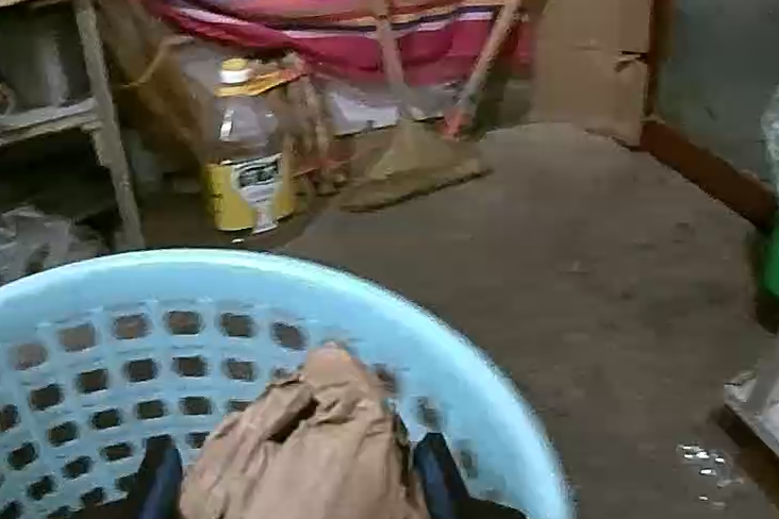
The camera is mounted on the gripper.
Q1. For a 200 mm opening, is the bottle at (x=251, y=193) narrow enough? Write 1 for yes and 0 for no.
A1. 1

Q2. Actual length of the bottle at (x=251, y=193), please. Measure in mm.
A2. Estimated 302 mm.

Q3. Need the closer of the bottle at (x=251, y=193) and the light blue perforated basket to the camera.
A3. The closer one is the light blue perforated basket.

